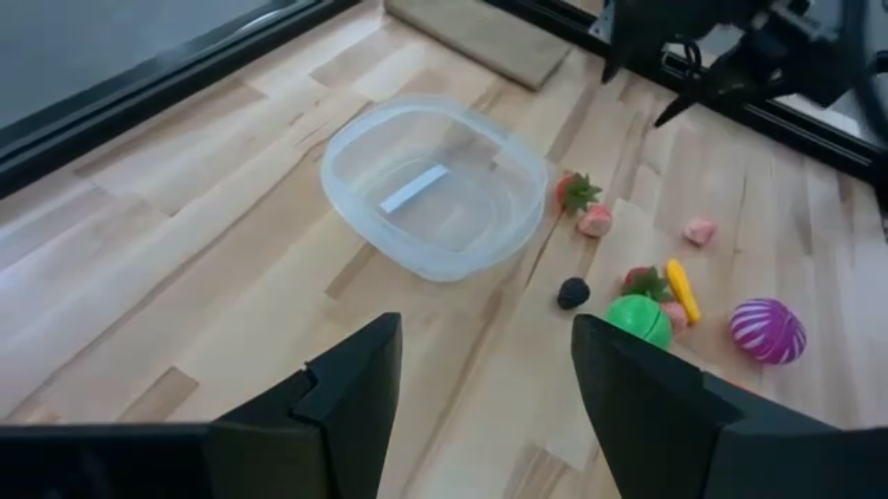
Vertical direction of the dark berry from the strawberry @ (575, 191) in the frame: down
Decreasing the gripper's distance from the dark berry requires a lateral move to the right.
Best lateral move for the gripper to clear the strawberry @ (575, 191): left.
